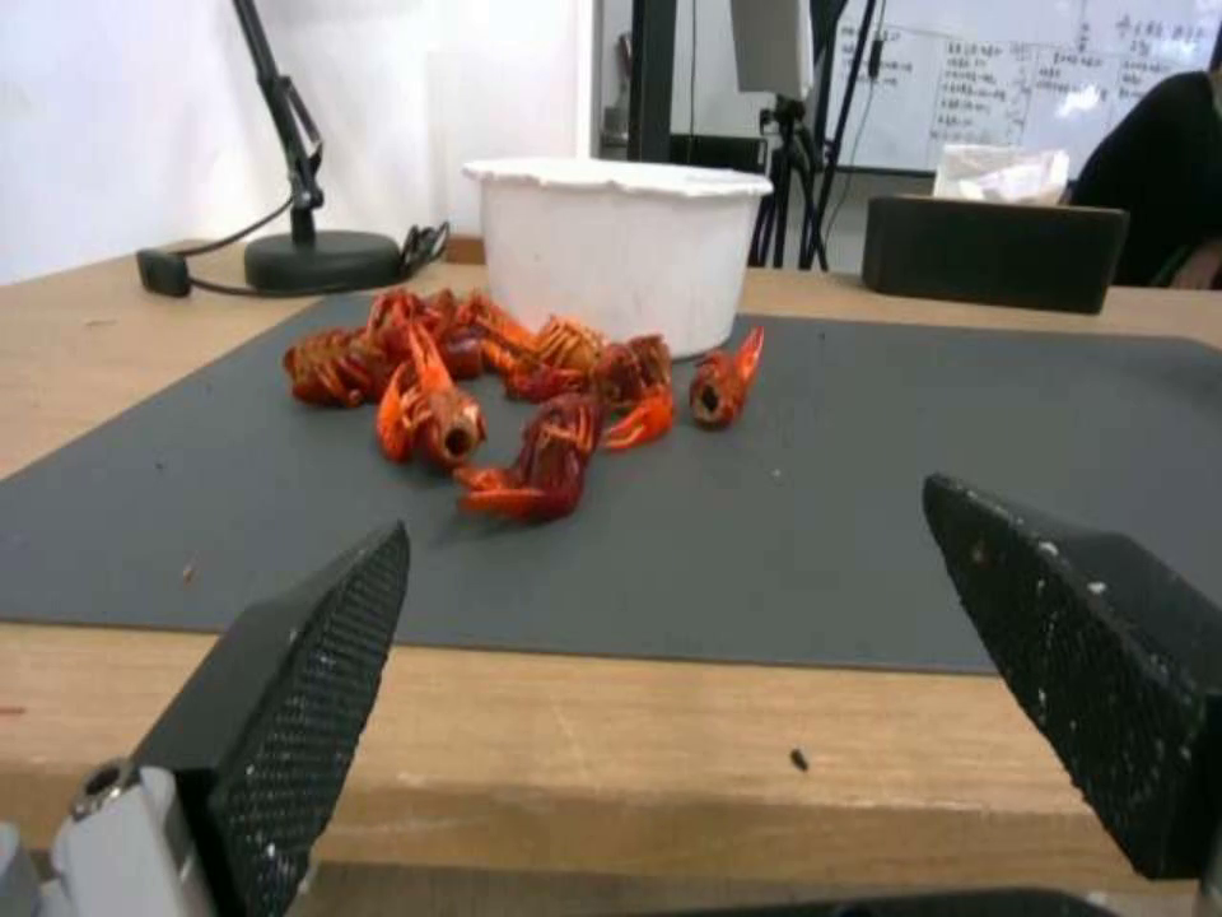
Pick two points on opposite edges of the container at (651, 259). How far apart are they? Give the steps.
True span ≈ 17.8 cm
Endpoints: (486, 243), (744, 268)
Span in the image = √((744 − 486)² + (268 − 243)²) = 259 px
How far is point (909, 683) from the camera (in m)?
0.19
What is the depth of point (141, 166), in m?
0.71
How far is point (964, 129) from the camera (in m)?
2.30
